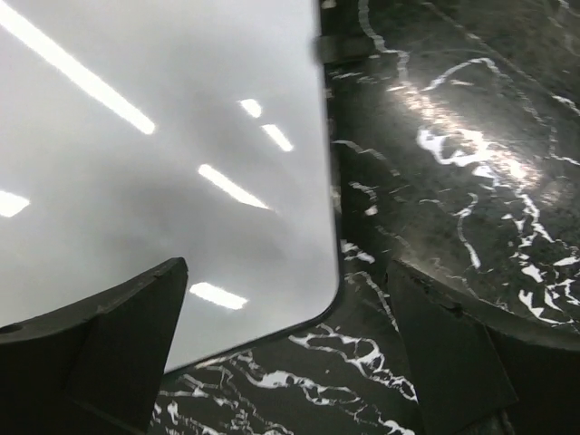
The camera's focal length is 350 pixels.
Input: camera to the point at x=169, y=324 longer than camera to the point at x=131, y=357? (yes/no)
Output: yes
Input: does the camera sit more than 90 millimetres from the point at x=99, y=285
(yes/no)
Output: yes
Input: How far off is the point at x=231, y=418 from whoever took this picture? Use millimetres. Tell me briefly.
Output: Close to 301 millimetres.
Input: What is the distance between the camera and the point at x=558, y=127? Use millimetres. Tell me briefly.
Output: Around 201 millimetres.
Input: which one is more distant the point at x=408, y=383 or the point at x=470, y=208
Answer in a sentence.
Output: The point at x=408, y=383, it's more distant.
